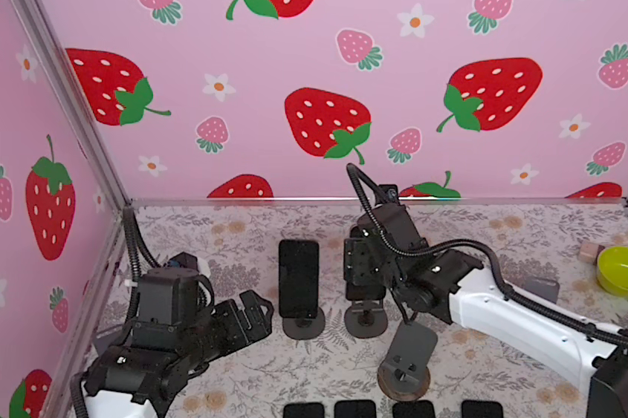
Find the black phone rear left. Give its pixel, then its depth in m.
(299, 260), 0.955 m
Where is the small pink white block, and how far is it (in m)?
(588, 250), 1.122 m
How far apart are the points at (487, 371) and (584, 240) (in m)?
0.398
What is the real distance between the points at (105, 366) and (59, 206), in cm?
60.4
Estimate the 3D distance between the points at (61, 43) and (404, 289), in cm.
77.6
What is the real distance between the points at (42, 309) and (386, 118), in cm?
74.7
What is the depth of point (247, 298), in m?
0.714
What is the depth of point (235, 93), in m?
1.064
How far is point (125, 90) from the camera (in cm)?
104.7
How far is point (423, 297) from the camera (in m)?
0.640
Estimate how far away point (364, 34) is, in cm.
97.3
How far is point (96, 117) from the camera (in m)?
1.093
